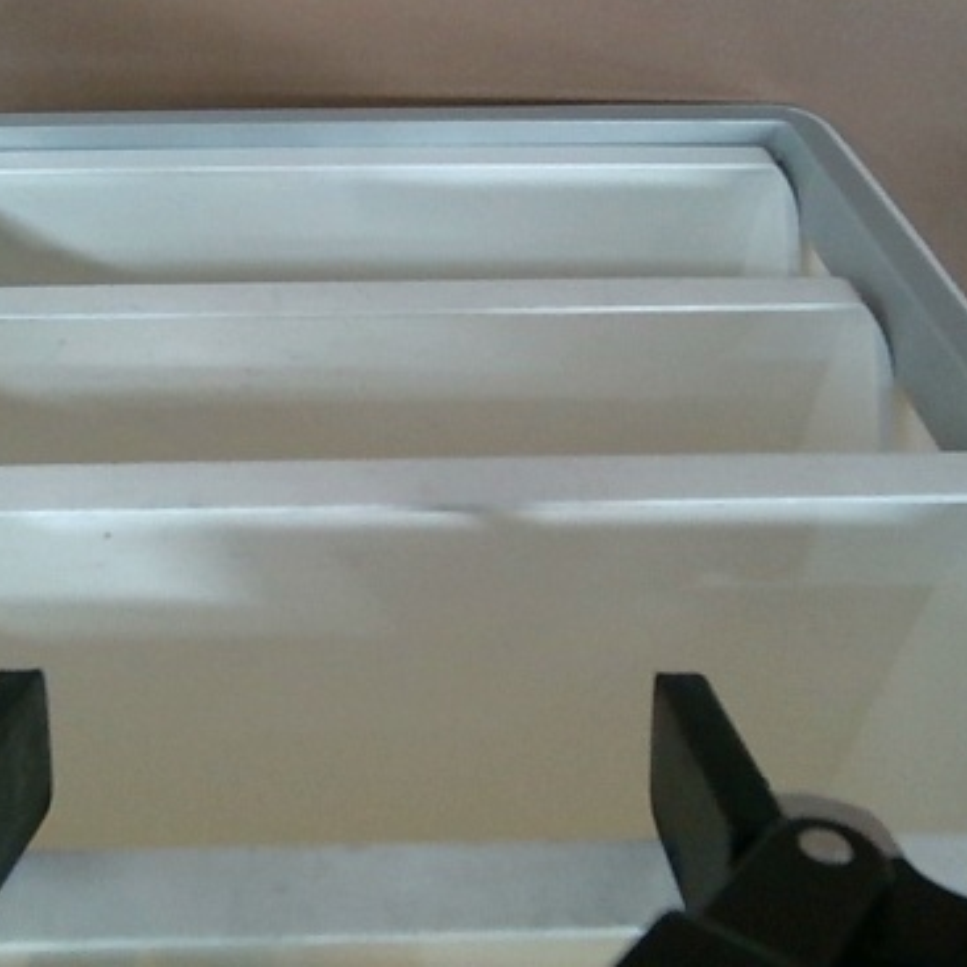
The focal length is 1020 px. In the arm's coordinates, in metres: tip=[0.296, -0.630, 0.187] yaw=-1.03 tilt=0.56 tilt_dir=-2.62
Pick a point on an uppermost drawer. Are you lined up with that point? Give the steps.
Uppermost drawer: pixel (357, 894)
Where the gripper would land: (362, 570)
Offset right in the picture: about 0.003 m
Offset up in the picture: about 0.007 m (as if seen from straight overhead; perspective puts the point's pixel below the landing spot)
Picture right, in the arm's axes = (cos(yaw), sin(yaw)) = (cos(-1.03), sin(-1.03)) = (0.515, -0.857)
Picture up, in the arm's axes = (-sin(yaw), cos(yaw)) = (0.857, 0.515)
Move = offset right * picture right + offset up * picture up = 0.003 * (0.515, -0.857) + 0.007 * (0.857, 0.515) = (0.008, 0.001) m
Goal = tip + move = (0.296, -0.630) + (0.008, 0.001) = (0.304, -0.629) m
Length of the move = sqrt(0.008^2 + 0.001^2) = 0.008 m
Lined up (within 0.02 m)? 0.008 < 0.02, so yes
